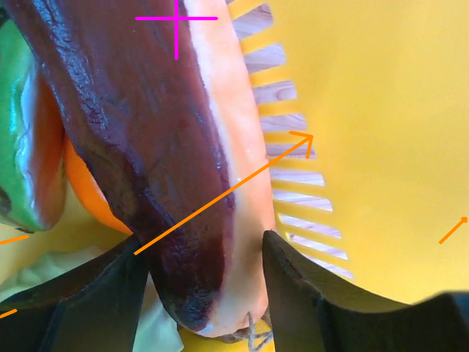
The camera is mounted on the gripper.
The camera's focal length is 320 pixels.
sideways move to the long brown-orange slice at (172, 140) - Left 8 millimetres.
